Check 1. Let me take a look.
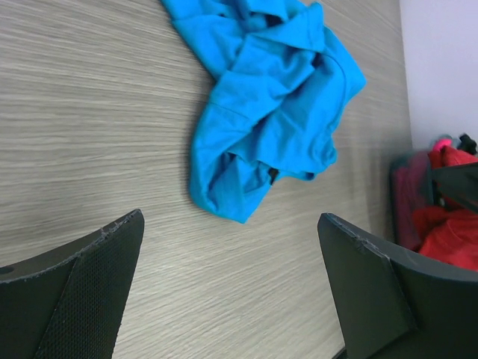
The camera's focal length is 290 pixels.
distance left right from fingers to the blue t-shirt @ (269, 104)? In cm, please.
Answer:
right 3.2 centimeters
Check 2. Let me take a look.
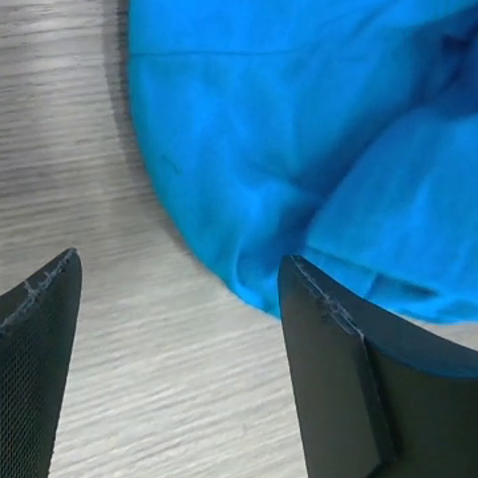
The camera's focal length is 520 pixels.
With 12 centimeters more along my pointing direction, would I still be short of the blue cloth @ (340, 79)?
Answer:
no
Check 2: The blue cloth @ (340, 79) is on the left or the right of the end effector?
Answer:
right
